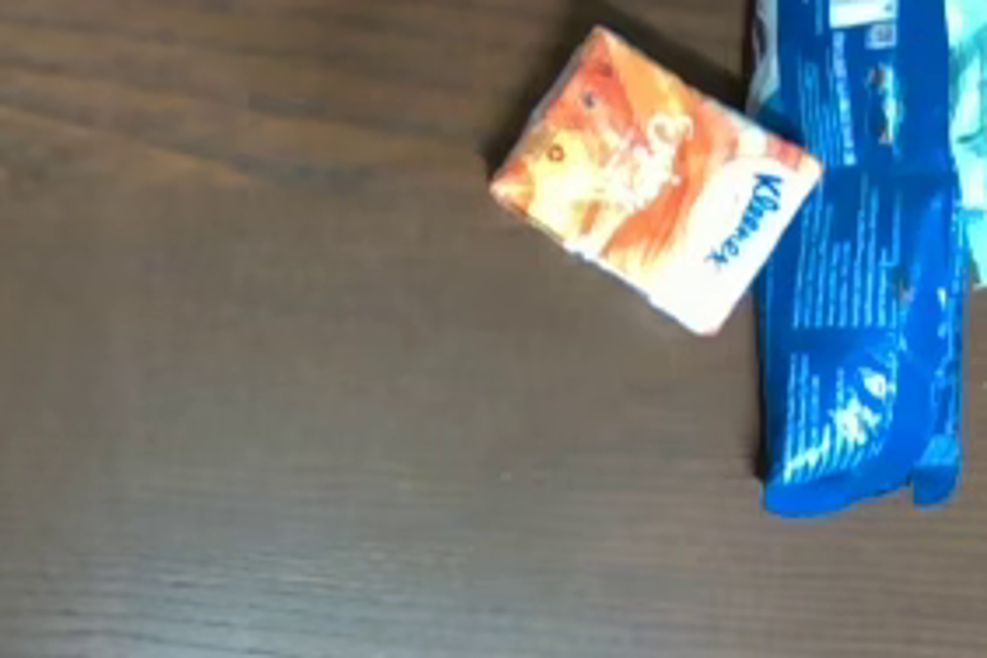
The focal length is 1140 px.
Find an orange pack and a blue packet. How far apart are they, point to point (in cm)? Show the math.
Orange pack: at (645, 176), depth ≈ 29.8 cm
Blue packet: at (862, 288), depth ≈ 29.7 cm
Offset in the image plane ≈ 6.4 cm
Depth offset = 29.8 - 29.7 = 0.1 cm
Straight-line distance = √(offset in the image plane² + depth offset²) = √(6.4² + 0.1²) = 6.4 cm
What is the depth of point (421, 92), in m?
0.328
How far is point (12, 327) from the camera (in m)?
0.331
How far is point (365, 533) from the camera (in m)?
0.332
